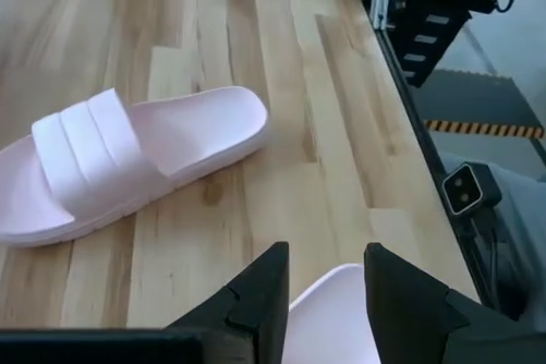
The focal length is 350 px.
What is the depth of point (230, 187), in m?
0.348
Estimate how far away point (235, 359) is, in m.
0.045
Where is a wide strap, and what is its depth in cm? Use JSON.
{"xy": [99, 172], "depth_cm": 26.4}
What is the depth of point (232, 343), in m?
0.044
